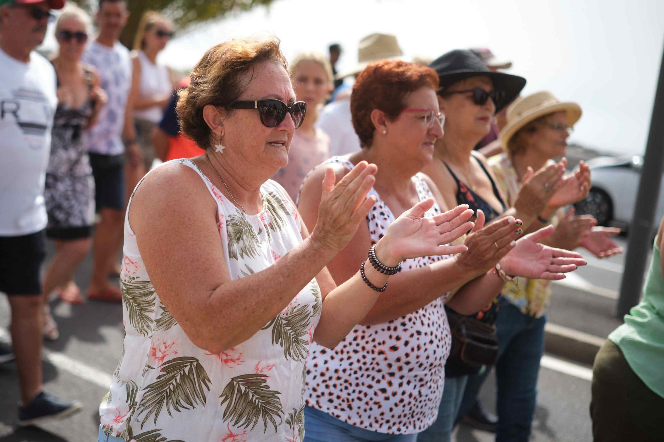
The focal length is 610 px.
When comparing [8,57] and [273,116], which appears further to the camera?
[8,57]

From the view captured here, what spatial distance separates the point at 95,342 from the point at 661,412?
402cm

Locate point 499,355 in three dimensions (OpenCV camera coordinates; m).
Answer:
(0.97, 0.77, 3.49)

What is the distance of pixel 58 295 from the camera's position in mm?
5703

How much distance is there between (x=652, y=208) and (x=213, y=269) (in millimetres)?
5341

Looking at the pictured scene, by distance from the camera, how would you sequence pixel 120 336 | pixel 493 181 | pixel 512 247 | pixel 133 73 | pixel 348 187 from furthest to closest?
pixel 133 73 → pixel 120 336 → pixel 493 181 → pixel 512 247 → pixel 348 187

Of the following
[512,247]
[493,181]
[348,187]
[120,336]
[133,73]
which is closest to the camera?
[348,187]

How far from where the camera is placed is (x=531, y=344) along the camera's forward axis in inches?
138

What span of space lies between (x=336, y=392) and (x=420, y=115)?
1162mm

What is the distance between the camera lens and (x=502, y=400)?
3447 millimetres

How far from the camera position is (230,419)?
1727 mm

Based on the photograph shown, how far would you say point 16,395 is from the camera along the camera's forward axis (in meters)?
3.91

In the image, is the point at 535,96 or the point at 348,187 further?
the point at 535,96

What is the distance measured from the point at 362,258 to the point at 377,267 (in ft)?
1.32

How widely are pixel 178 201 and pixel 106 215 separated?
14.8 ft

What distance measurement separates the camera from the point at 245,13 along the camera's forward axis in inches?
827

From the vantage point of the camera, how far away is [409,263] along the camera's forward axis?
2393 millimetres

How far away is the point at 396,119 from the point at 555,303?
5021mm

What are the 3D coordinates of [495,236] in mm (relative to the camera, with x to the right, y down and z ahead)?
(596, 56, 2201)

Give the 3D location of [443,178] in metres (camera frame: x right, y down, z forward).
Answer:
(0.56, -0.21, 3.05)

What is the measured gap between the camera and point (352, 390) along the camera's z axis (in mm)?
2309

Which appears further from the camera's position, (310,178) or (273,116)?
(310,178)

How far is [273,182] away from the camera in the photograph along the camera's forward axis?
2244 mm
